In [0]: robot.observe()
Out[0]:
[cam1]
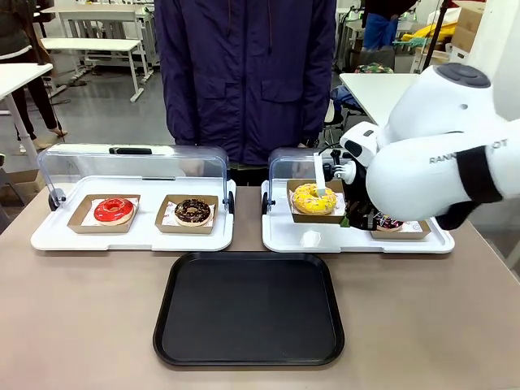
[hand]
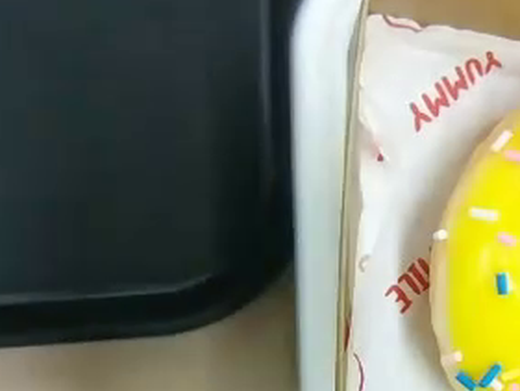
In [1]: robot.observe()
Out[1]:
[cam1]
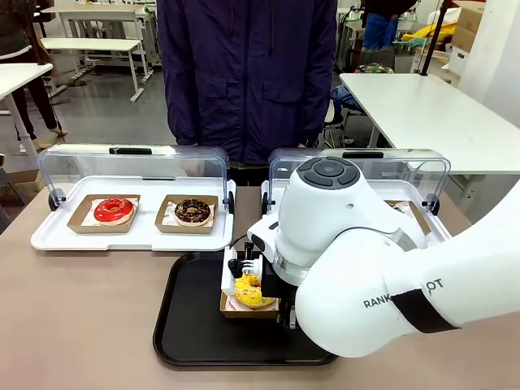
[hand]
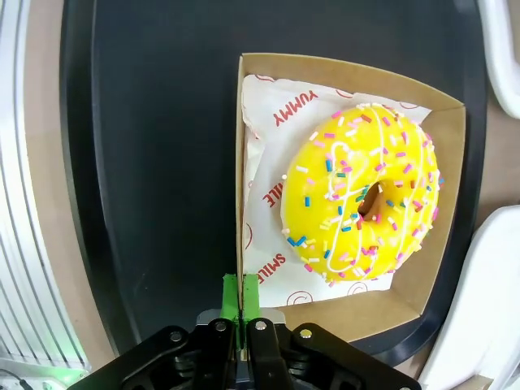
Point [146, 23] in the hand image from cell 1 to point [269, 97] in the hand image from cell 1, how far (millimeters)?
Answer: 78
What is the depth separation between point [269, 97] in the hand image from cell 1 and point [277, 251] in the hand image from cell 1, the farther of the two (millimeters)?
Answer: 29
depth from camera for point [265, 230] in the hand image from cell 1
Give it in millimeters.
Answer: 157
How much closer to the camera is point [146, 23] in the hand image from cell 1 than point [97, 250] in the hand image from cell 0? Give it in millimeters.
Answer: 122
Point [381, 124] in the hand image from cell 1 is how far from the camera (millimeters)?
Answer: 124
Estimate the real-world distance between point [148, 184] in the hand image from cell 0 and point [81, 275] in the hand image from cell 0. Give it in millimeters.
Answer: 42
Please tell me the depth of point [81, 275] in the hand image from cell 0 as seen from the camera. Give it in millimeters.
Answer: 250
